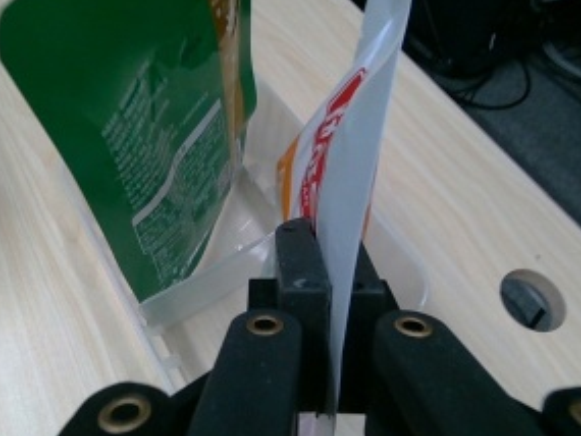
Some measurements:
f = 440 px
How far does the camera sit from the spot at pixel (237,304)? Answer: 0.311 m
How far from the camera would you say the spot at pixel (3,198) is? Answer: 0.337 m
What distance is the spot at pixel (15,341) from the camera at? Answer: 0.284 m
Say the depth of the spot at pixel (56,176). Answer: 0.352 m
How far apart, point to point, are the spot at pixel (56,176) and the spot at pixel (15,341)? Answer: 0.135 m
